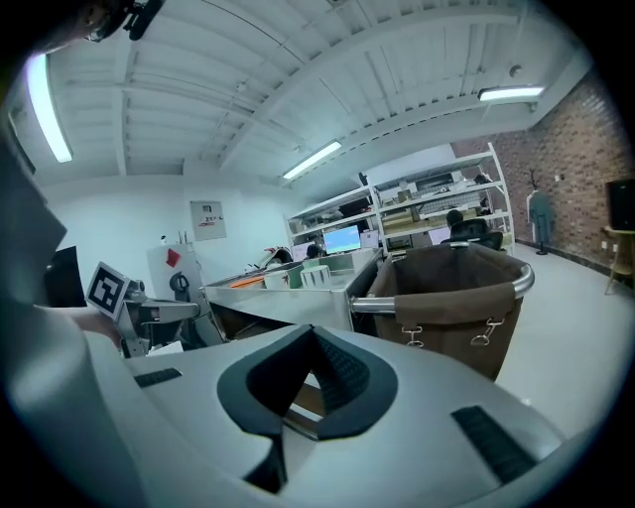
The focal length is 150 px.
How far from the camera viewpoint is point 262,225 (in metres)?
2.803

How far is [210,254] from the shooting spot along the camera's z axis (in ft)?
5.977

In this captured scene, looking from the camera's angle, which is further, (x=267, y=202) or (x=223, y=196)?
(x=267, y=202)

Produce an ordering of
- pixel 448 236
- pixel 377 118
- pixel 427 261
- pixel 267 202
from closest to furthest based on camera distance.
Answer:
pixel 427 261 < pixel 448 236 < pixel 377 118 < pixel 267 202

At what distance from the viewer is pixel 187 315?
0.176m

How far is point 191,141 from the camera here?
4.430ft

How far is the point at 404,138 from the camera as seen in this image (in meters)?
2.094

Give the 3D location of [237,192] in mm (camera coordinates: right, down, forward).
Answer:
(-1282, -994, 2252)

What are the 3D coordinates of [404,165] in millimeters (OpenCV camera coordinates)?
(2680, -2583, 3665)

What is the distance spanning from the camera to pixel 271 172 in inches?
114.43

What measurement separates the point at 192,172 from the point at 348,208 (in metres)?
3.913

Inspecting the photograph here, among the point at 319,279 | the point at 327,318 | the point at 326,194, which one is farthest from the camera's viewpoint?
the point at 326,194

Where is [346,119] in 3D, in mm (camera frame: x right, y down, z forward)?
(490, -1985, 1770)

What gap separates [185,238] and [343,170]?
3.093 metres

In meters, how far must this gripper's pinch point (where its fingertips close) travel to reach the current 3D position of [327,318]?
0.163

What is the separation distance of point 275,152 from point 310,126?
77.3 cm

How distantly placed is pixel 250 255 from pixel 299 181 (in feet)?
7.587

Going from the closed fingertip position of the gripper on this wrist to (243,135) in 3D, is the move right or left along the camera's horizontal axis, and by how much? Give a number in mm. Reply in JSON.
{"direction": "left", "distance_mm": 875}

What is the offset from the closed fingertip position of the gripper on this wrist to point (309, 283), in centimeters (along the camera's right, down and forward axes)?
(-0.5, 2.5, 26.1)

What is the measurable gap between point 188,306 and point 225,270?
2097mm

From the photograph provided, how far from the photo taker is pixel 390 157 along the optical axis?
2384 mm

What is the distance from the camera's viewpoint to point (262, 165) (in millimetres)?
2552

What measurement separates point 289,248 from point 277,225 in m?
0.568

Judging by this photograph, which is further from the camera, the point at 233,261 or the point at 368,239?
the point at 233,261

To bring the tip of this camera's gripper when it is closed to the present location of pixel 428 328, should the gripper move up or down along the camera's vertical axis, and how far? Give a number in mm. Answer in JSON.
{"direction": "down", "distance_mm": 60}

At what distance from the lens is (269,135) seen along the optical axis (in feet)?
5.961

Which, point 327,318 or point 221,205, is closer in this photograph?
point 327,318
